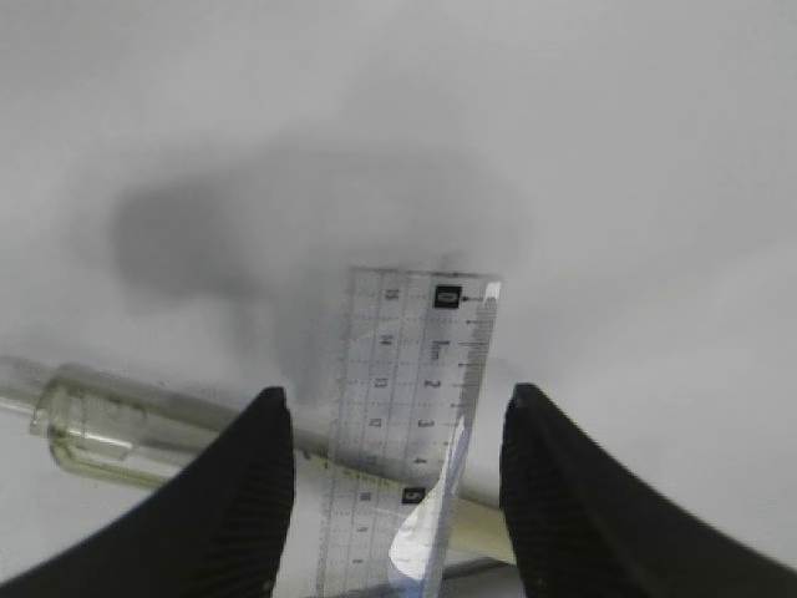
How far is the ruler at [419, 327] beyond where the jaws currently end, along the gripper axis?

7 millimetres.

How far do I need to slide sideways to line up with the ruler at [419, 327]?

Right 5 millimetres.

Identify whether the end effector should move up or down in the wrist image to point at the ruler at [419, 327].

Up.

